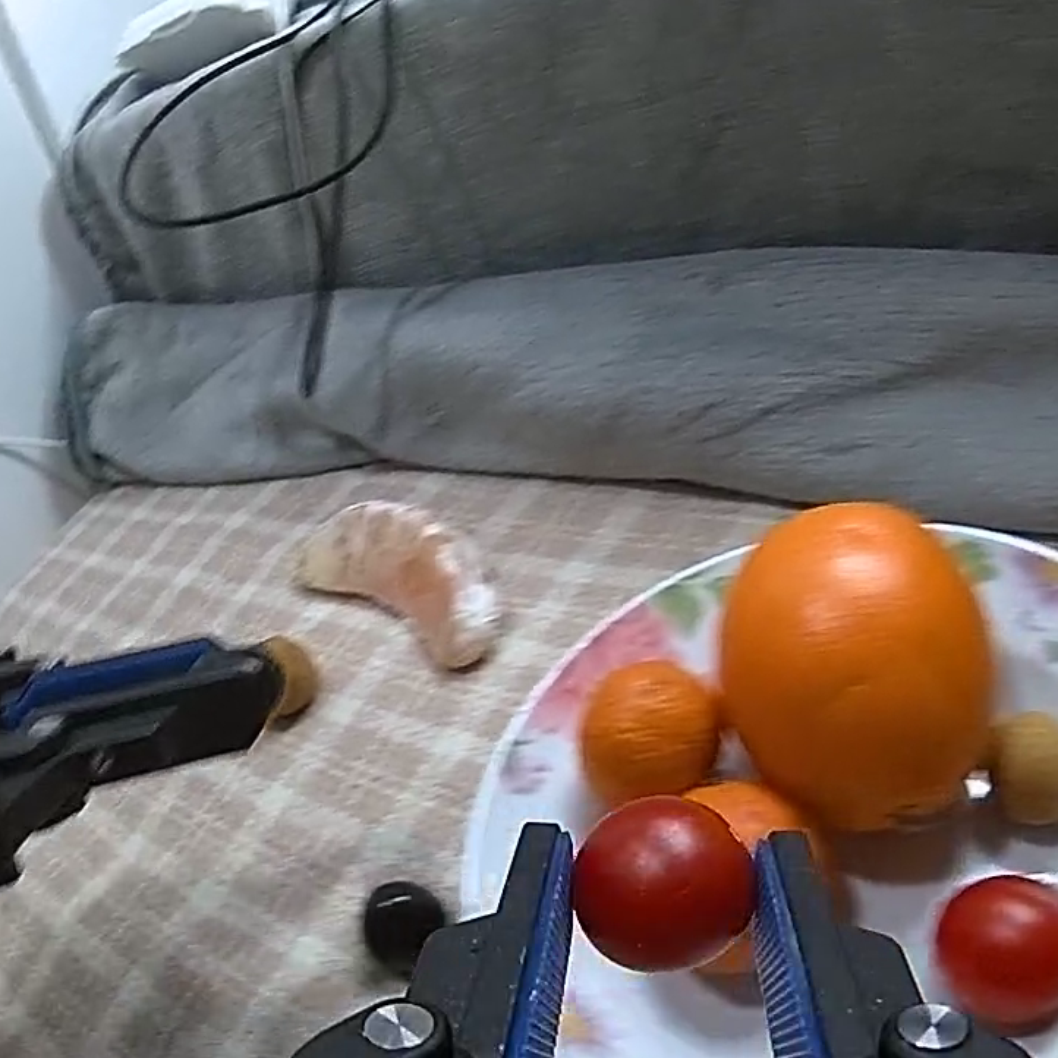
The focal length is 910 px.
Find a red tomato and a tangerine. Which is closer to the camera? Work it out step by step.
Red tomato: at (664, 901), depth ≈ 11.4 cm
Tangerine: at (651, 731), depth ≈ 19.6 cm
Comparison: 11.4 < 19.6
Closer to the camera: red tomato
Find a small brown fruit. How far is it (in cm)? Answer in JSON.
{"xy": [1038, 767], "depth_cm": 18.9}
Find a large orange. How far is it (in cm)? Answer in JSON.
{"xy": [853, 664], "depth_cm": 17.6}
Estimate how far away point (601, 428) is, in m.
0.323
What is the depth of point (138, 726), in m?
0.164
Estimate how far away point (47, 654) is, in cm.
37.4
